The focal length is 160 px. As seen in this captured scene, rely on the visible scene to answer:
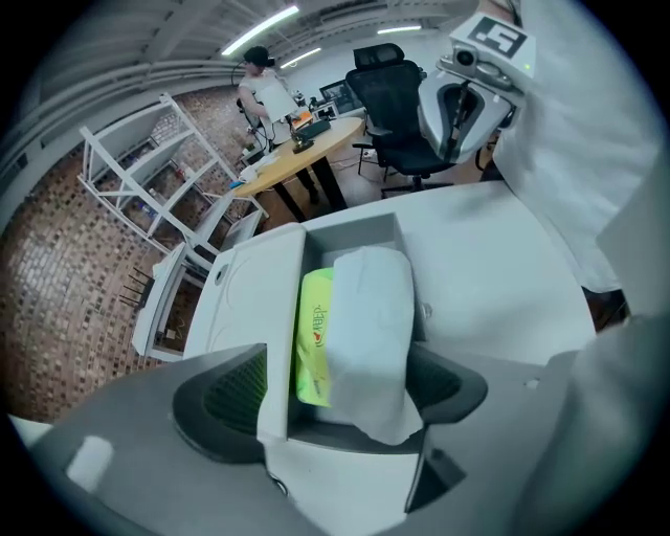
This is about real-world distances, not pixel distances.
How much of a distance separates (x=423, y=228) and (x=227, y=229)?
2561 mm

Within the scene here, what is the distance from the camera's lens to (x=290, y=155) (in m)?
0.796

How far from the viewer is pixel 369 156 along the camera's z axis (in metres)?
1.867

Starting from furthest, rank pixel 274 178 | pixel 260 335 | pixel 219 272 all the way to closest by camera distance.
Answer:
1. pixel 274 178
2. pixel 219 272
3. pixel 260 335

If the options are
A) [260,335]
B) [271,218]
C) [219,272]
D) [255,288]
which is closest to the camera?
[260,335]

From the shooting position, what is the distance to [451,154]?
10.6 centimetres

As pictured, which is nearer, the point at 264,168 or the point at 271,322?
the point at 271,322

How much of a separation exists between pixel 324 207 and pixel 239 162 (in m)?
2.225

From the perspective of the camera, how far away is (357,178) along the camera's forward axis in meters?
1.761

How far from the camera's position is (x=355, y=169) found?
1.911 meters

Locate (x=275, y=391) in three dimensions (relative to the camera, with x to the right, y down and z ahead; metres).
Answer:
(-0.054, 0.112, 0.115)

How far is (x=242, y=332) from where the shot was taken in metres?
0.159

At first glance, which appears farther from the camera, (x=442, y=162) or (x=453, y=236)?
(x=442, y=162)

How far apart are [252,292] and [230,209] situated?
8.471 feet

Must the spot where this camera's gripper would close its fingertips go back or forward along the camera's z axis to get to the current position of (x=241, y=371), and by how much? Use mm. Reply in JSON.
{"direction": "back", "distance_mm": 58}

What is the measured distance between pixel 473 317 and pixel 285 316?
8.31 inches

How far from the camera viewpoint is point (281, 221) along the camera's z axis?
1.926 m

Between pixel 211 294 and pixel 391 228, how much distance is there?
455mm

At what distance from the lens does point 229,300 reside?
0.192 meters

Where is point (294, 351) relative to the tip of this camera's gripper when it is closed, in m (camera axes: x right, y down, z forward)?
(-0.049, 0.030, 0.033)

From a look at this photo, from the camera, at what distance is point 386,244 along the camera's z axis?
22.9cm

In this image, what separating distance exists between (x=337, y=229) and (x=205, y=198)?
2527 mm

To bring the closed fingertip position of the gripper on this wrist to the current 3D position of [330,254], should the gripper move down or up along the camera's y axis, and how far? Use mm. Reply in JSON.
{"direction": "up", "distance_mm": 73}

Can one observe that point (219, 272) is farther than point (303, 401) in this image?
Yes

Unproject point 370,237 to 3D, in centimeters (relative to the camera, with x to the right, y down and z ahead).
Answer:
(4.9, -4.3, 22.3)

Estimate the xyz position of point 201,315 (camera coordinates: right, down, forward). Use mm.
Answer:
(-360, 131, 338)

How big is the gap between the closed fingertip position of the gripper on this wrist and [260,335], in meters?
0.099
